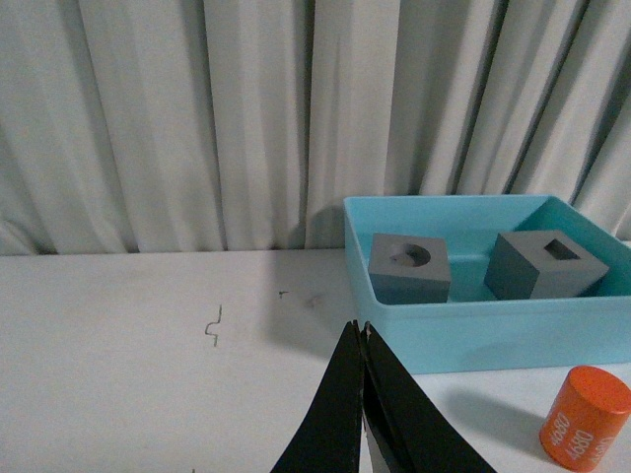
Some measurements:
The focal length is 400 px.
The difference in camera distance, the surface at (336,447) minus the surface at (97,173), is -0.47 meters.
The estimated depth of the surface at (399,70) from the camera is 0.49 meters.
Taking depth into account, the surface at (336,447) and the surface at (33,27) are 0.55 meters apart.
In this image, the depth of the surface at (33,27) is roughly 0.42 meters.
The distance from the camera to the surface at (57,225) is 0.57 meters.
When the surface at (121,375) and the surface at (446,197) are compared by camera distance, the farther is the surface at (446,197).
